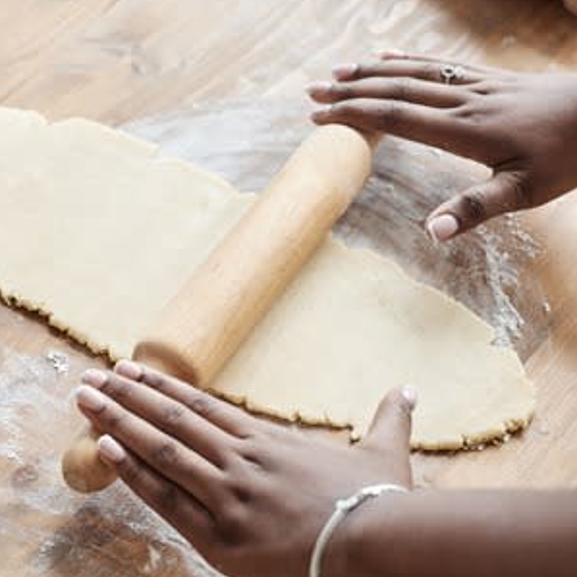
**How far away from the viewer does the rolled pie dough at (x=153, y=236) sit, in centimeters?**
112.3 centimeters

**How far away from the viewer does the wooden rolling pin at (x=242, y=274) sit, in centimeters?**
106.5 centimeters

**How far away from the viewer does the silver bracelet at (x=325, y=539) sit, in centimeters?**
94.6 centimeters

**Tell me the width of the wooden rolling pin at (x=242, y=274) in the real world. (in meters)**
0.040 meters

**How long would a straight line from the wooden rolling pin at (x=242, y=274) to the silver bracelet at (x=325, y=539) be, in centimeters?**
16.8 centimeters

